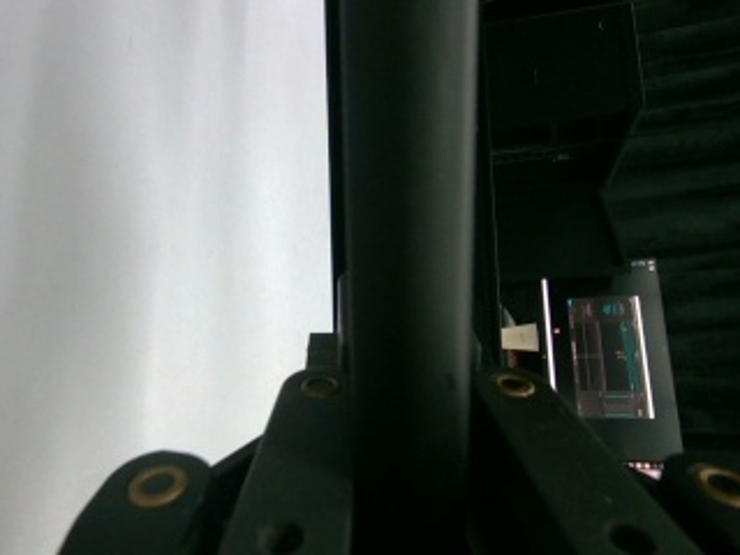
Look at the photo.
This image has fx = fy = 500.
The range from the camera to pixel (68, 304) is fifteen centimetres.
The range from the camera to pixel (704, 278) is one hundred eighty-eight centimetres.
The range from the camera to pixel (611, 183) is one hundred ninety-seven centimetres.
